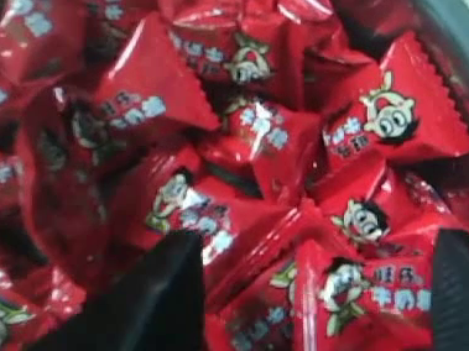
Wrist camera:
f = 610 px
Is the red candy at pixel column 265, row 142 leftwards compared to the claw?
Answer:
yes
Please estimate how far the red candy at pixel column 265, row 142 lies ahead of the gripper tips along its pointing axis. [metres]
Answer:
0.03
